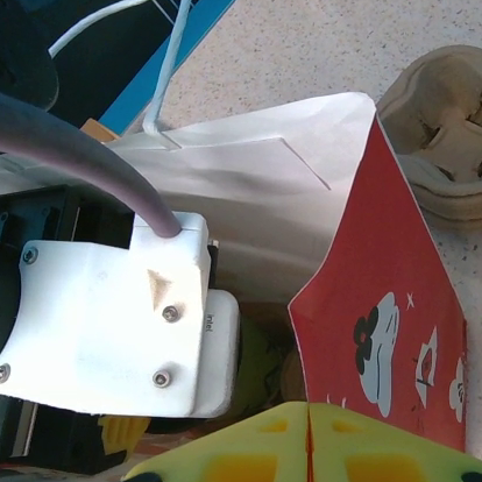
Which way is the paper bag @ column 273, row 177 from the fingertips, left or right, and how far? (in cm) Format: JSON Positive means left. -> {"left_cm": 1.2}
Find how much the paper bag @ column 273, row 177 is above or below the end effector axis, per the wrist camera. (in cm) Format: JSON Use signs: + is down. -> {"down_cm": -2.7}
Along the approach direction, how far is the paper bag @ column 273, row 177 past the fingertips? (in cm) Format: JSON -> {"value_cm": 8.2}
